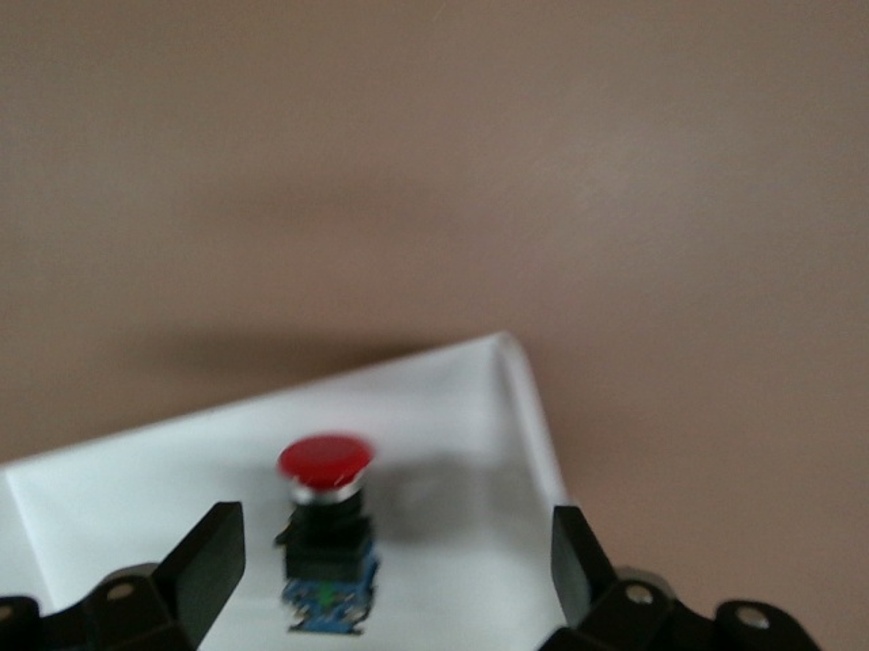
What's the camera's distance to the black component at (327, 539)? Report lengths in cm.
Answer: Approx. 21.8 cm.
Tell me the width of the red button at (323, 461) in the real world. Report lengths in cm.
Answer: Approx. 3.8 cm.
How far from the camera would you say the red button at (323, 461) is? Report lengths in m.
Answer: Approx. 0.221 m.
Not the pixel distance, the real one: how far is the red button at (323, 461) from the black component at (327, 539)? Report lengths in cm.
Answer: Approx. 3.2 cm.
